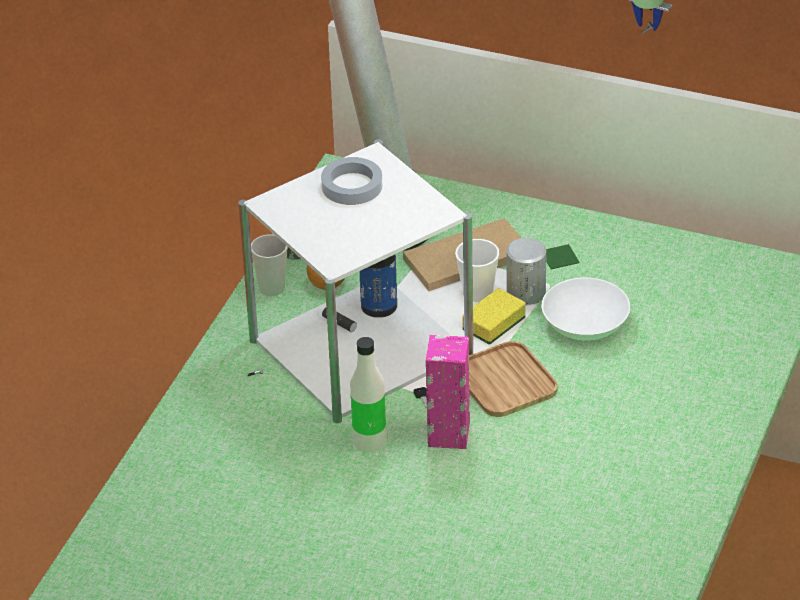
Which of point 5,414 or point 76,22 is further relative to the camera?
point 76,22

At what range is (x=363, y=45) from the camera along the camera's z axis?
4924mm

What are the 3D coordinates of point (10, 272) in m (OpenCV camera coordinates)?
(-0.887, -0.063, 6.176)

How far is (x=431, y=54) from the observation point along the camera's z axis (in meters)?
5.314

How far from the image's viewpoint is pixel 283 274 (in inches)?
201.53

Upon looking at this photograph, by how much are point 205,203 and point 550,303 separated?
4.943ft

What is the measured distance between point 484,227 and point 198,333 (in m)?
0.985

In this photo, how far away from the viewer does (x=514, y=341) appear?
500.5cm

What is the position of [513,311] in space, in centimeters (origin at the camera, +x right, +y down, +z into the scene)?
(21.1, 2.1, 503.2)

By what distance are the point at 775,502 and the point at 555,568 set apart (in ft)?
3.586

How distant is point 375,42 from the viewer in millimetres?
4935

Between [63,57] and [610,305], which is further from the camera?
[63,57]

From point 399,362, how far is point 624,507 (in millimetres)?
542

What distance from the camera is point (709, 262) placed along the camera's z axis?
5184 millimetres

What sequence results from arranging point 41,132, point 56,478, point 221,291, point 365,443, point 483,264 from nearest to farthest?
point 365,443
point 483,264
point 56,478
point 221,291
point 41,132

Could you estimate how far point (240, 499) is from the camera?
4722 millimetres

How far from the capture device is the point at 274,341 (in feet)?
16.489
